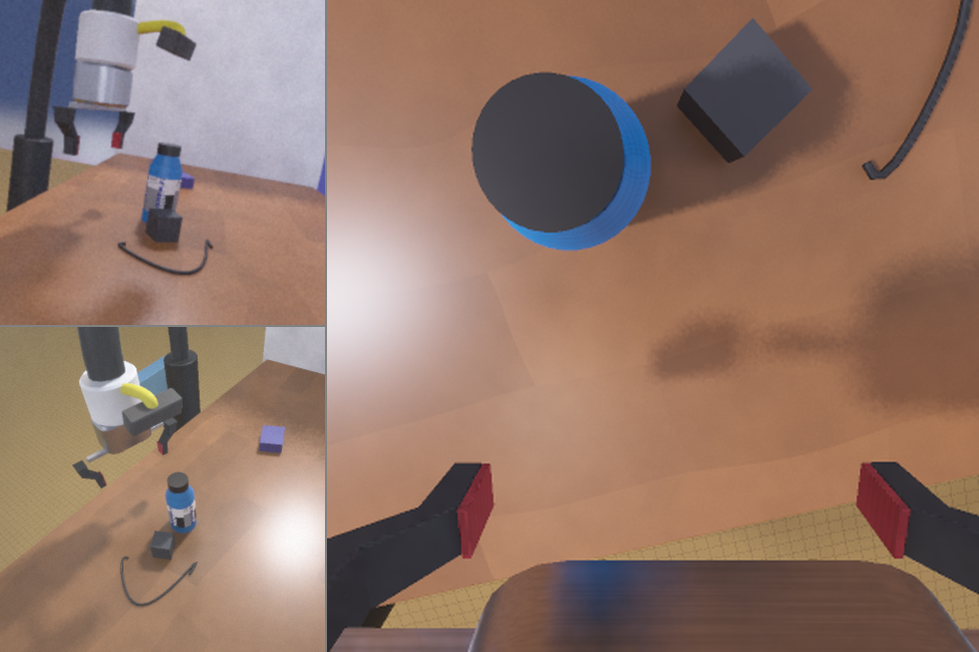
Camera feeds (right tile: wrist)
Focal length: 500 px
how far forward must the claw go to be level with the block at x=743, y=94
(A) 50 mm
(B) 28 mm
(A) 50 mm
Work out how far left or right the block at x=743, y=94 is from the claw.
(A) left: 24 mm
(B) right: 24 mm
(B) right: 24 mm
